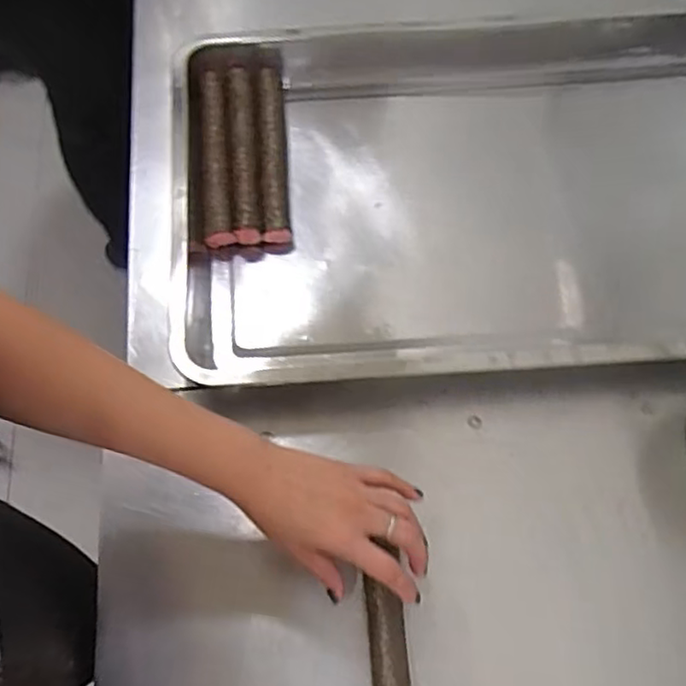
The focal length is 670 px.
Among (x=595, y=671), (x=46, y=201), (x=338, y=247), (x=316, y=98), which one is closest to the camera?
(x=595, y=671)

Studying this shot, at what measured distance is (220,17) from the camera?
2.638ft

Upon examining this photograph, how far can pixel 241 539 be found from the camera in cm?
52.3

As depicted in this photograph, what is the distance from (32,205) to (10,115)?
24.3 centimetres

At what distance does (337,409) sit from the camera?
0.585 meters

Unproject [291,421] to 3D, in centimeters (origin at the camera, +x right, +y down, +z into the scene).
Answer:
(-4.5, 6.9, 57.8)

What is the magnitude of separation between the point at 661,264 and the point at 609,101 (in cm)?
18.3

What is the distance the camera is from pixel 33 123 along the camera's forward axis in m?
1.847

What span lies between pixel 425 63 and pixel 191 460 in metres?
0.493

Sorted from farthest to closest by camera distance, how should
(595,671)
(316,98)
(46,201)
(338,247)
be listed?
1. (46,201)
2. (316,98)
3. (338,247)
4. (595,671)

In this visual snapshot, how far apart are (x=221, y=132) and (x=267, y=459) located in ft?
1.207

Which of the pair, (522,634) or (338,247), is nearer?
(522,634)

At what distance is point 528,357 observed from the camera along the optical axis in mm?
548

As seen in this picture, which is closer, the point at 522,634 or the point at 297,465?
the point at 297,465

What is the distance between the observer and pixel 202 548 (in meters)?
0.515

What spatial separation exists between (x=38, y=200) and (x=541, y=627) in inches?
73.48

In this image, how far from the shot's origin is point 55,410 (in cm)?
40.9

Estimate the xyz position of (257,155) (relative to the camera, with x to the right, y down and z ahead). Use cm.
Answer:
(-8.5, -18.0, 67.1)

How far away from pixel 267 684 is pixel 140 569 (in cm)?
13.2

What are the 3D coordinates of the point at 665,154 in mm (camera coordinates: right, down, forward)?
(332, -192, 745)

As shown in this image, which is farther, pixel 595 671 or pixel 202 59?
pixel 202 59

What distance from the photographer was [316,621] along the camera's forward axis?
491 millimetres

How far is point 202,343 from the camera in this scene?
600 mm
